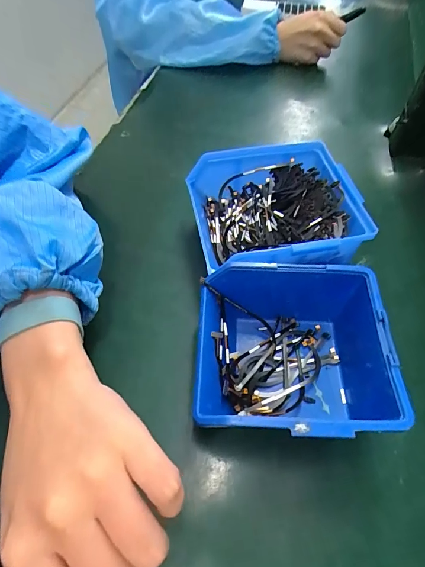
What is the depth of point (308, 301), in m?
0.218
